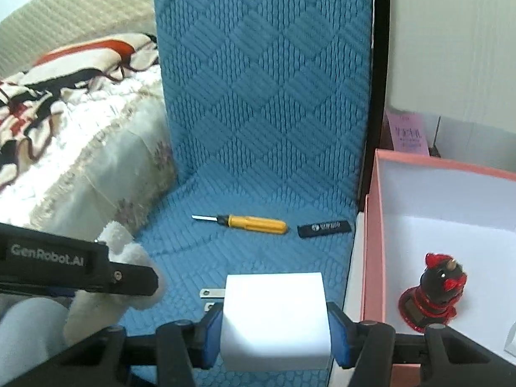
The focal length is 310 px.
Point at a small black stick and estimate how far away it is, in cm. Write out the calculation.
Pixel: (324, 229)
Endpoints: (297, 232), (351, 225)
Span in the image = √((351 − 297)² + (232 − 225)²) = 54 px
Actual span ≈ 8.8 cm
Distance = focal length × actual span ÷ span in the image = 310 × 8.8 ÷ 54 = 50.5 cm
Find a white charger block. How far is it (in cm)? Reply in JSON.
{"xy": [274, 321], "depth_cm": 12.6}
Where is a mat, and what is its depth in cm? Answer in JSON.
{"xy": [259, 100], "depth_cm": 47.4}
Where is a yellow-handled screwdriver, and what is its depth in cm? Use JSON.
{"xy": [249, 223], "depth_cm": 49.8}
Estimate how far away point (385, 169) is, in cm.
45.6
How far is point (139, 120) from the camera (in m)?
0.538
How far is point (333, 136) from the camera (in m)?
0.472
